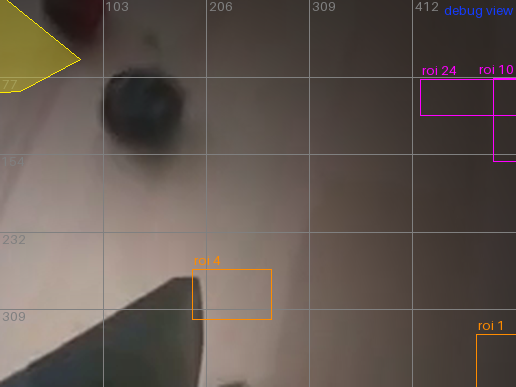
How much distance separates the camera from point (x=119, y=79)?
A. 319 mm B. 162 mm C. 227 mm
C. 227 mm
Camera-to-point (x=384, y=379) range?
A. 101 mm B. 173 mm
B. 173 mm
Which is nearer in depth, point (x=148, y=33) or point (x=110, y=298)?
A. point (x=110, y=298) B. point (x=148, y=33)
A. point (x=110, y=298)
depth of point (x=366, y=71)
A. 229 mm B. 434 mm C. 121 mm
A. 229 mm
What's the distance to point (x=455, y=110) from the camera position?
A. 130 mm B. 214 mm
B. 214 mm
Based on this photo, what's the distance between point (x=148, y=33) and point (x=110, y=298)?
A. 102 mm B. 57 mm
A. 102 mm
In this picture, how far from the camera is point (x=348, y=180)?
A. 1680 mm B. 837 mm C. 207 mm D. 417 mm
C. 207 mm
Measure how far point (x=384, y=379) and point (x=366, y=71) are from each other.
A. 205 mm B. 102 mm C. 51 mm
B. 102 mm
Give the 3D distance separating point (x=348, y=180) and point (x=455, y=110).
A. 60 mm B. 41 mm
B. 41 mm
